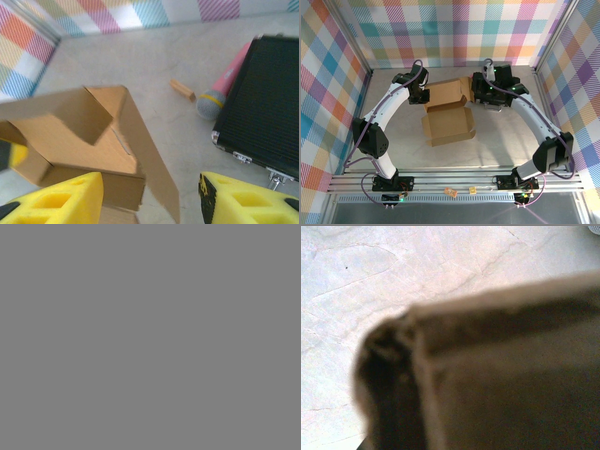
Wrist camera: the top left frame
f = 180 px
Input: What distance along the pointing axis separates the jaws from the small wooden block at pixel (182, 89), in inches? Just the number.
Output: 11.4
Input: L/R offset to the small wooden block at pixel (182, 89) from the tips, in inches? Just the number. Positive means left.
Output: -2.7
Input: Is the gripper going to be short of the pink microphone at pixel (225, 79) even after moving 23 in in the direction it points?
Output: no
Input: Which way is the black case at pixel (262, 93) from the gripper, left or right?
Output: right
